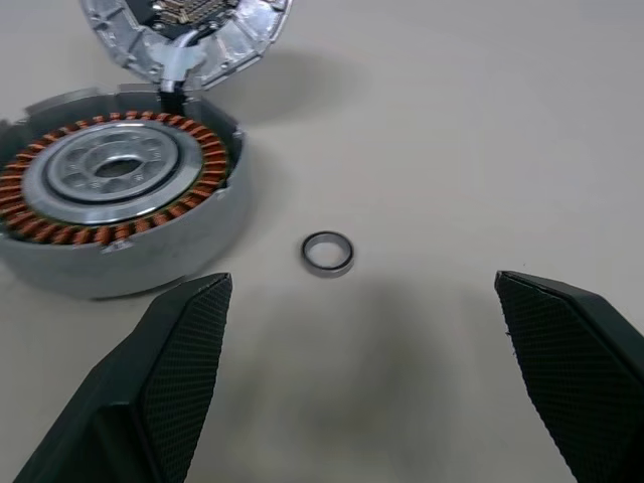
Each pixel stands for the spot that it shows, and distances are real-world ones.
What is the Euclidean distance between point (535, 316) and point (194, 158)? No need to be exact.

12cm

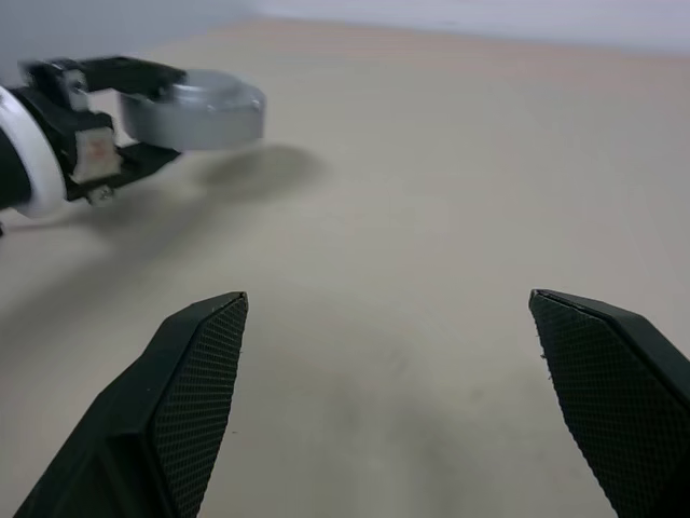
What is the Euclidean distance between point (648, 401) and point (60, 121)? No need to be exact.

25cm

